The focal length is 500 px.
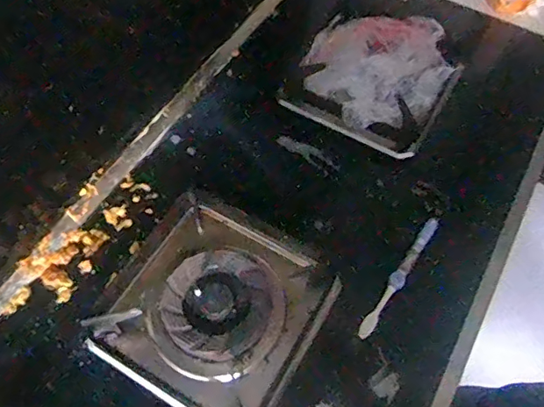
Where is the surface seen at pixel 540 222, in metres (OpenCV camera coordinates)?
(0.727, 0.051, 1.351)

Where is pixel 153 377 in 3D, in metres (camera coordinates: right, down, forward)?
(-0.127, 0.187, 0.536)

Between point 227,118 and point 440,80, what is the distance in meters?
0.304

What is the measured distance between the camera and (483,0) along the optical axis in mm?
833

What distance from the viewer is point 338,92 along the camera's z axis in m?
0.675

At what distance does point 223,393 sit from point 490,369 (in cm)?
106.6

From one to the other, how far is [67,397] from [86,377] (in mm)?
27

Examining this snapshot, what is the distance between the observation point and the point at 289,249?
0.615m

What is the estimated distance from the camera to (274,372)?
1.774 ft

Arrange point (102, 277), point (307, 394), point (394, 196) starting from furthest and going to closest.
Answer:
point (394, 196)
point (102, 277)
point (307, 394)

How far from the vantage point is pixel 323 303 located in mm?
575

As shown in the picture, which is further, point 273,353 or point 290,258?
point 290,258

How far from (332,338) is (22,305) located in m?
0.355

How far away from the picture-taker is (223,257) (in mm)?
578

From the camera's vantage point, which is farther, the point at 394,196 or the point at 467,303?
the point at 394,196

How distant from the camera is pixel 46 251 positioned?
1.969ft

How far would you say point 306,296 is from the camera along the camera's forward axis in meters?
0.581

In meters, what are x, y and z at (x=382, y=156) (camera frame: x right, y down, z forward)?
(0.152, -0.064, 0.687)

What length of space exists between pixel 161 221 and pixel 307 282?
201 millimetres

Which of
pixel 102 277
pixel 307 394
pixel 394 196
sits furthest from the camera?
pixel 394 196

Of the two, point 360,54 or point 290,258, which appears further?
point 360,54

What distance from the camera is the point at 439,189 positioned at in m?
0.655

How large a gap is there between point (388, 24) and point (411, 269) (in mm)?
371
